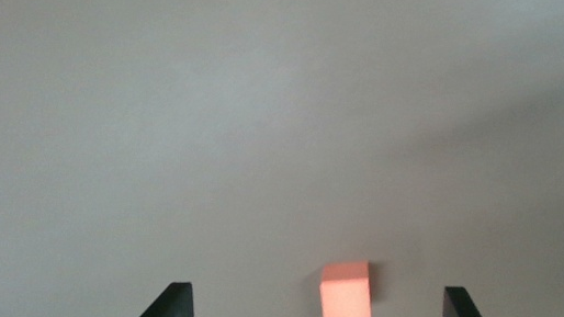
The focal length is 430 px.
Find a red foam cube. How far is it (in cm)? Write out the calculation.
Position in the image: (346, 299)
Edges: (320, 295), (368, 292)
Size in the image = √((368 − 320)² + (295 − 292)²) = 48 px
Physical size ≈ 6.3 cm
Distance from the camera = focal length × physical size ÷ size in the image = 430 × 6.3 ÷ 48 = 56.4 cm
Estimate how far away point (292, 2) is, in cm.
55.8
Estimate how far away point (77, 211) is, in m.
0.612
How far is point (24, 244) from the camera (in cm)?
62.2
